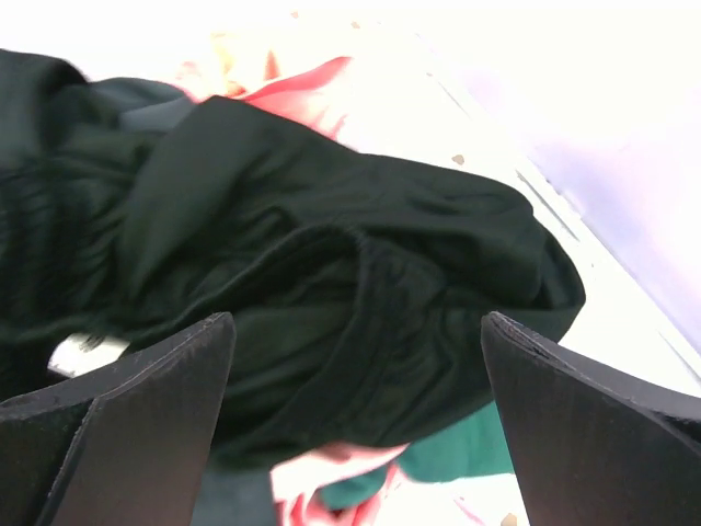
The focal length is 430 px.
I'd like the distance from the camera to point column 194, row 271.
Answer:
20.6 centimeters, roughly.
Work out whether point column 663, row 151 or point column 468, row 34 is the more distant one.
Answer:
Point column 468, row 34 is deeper.
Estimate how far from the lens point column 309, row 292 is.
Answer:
Its depth is about 20.5 centimeters.
